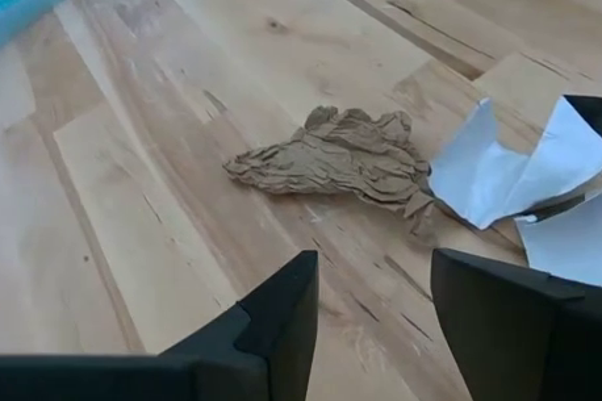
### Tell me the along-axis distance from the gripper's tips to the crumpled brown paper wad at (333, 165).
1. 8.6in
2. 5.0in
2

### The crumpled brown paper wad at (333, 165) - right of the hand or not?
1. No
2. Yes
1

